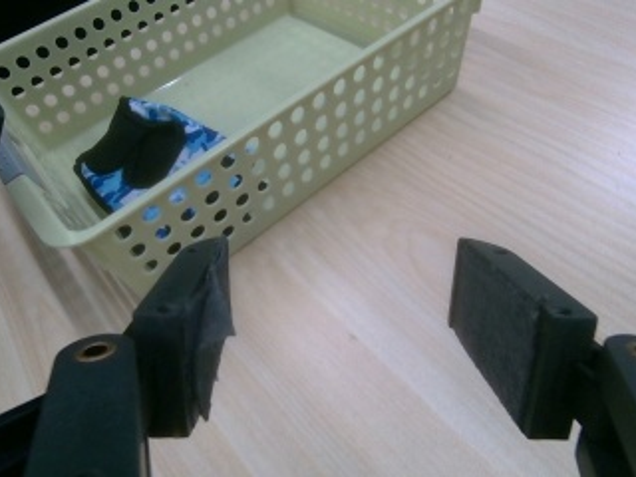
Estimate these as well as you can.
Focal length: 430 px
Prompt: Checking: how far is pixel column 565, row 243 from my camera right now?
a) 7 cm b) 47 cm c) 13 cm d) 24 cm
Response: d

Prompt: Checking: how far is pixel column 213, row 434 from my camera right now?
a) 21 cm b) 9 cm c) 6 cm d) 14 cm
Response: a

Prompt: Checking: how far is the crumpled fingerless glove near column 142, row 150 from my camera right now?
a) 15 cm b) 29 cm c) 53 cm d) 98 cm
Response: b

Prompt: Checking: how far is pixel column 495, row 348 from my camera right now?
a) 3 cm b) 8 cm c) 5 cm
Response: b

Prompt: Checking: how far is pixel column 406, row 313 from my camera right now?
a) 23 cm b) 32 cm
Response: a

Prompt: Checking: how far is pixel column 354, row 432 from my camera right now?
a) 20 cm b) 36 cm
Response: a

